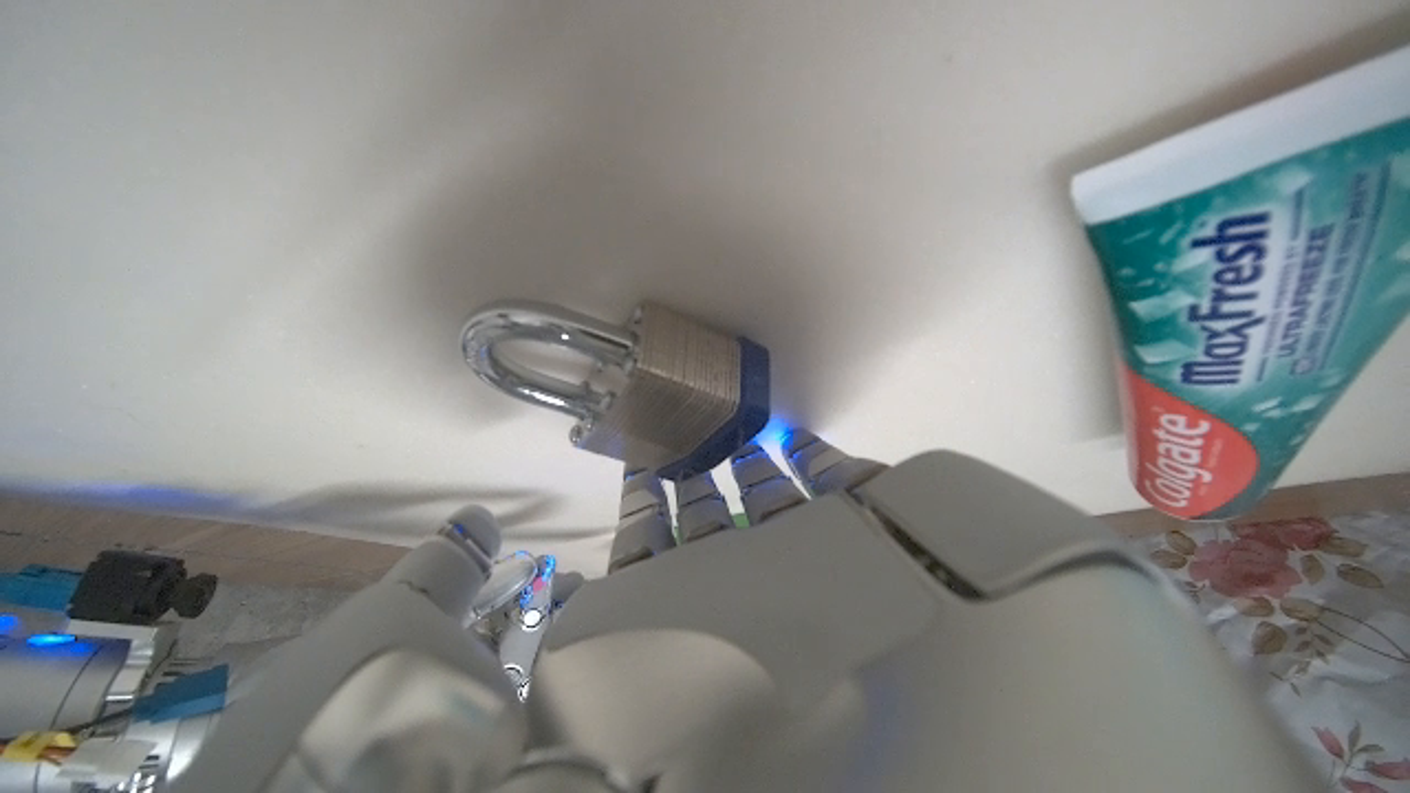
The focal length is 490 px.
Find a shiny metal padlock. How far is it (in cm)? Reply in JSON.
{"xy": [628, 384], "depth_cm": 10.9}
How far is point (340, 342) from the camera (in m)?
0.126
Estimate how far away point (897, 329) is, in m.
0.124
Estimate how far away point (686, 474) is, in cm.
13.2
